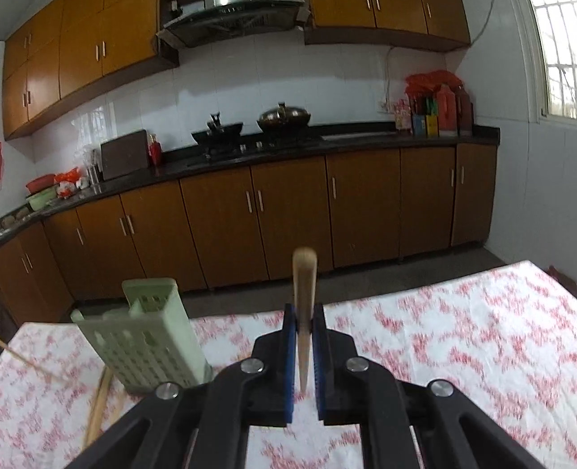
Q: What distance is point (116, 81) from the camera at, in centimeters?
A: ~138.7 centimeters
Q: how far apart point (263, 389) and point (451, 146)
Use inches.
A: ~65.2 inches
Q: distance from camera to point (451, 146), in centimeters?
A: ~131.8 centimeters
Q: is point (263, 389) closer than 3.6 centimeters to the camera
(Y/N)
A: N
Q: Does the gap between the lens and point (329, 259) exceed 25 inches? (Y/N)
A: Y
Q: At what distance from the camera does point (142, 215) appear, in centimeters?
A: ~135.7 centimeters
